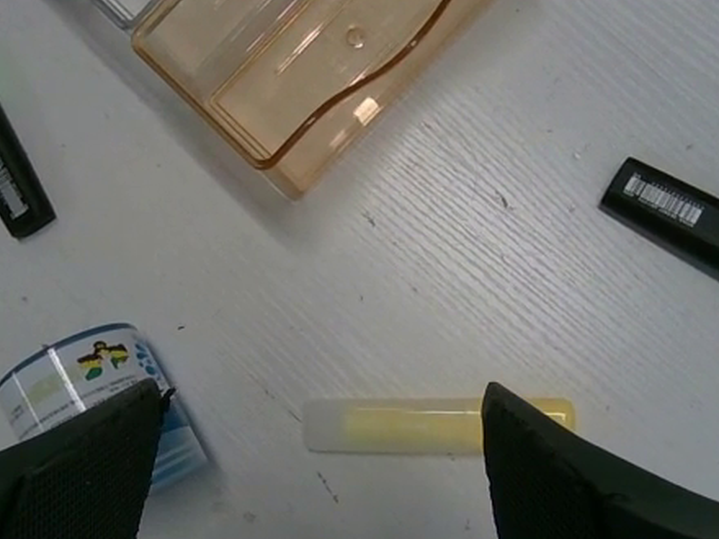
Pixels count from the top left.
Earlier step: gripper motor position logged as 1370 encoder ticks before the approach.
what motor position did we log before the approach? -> The logged gripper motor position was 1370 encoder ticks.
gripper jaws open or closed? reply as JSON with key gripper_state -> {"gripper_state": "open"}
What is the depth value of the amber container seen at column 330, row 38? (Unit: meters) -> approximately 0.317m
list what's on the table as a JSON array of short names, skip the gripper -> ["translucent amber container", "white and blue labelled container", "pale yellow stick", "black object with barcode", "black object with barcode", "clear plastic object at top edge"]
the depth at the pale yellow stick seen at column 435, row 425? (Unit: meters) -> approximately 0.281m
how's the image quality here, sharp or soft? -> It's a bit soft and grainy, but the main objects are still easy to make out.
